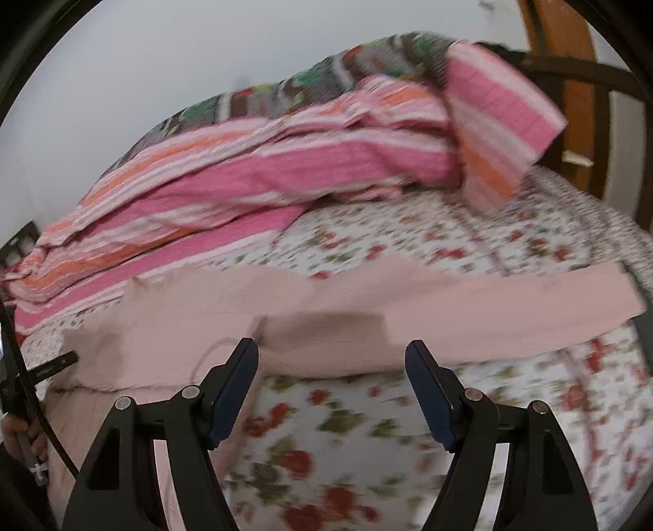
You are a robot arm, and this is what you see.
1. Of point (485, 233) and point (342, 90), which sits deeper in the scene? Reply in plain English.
Point (342, 90) is the farther one.
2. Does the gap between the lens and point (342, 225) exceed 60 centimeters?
No.
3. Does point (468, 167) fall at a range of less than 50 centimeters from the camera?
Yes.
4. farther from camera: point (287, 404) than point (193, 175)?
No.
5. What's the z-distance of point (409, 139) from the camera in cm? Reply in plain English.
I'd say 36.0 centimeters.
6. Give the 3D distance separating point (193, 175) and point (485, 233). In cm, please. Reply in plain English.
Around 45.9 centimeters.
